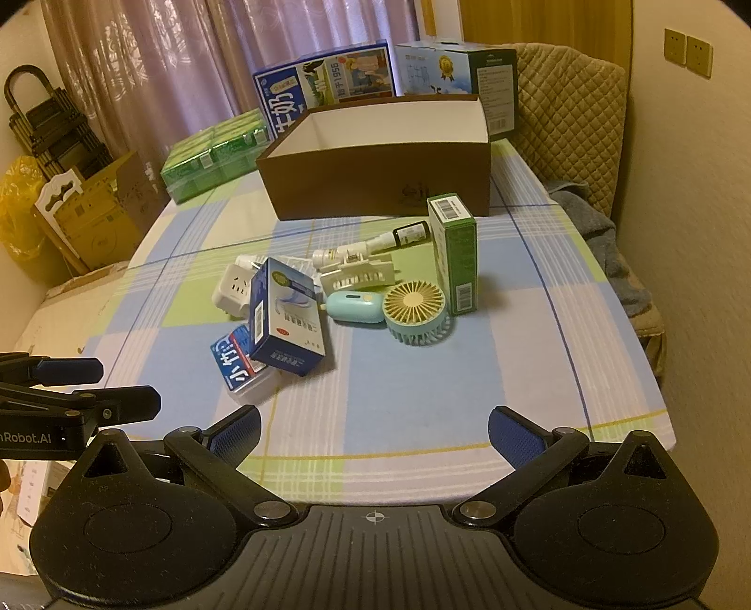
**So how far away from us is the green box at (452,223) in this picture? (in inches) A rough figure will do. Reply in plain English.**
That's 11 in.

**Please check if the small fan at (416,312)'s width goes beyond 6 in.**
no

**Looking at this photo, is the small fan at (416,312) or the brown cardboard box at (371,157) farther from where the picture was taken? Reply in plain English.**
Looks like the brown cardboard box.

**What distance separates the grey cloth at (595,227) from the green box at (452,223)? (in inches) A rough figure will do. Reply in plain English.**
Approximately 26 in.

